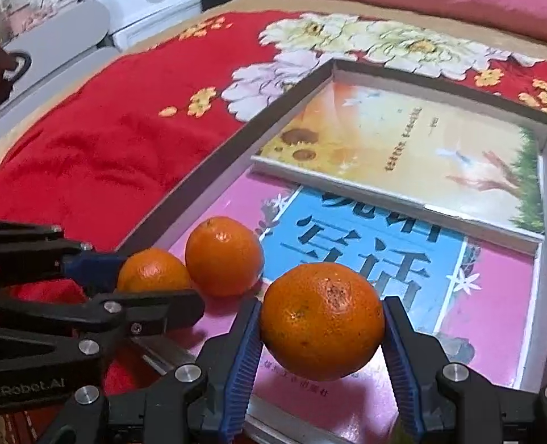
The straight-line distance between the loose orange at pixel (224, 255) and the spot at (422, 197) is 12 cm.
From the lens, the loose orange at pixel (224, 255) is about 17 cm away.
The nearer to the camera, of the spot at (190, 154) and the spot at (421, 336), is the spot at (421, 336).
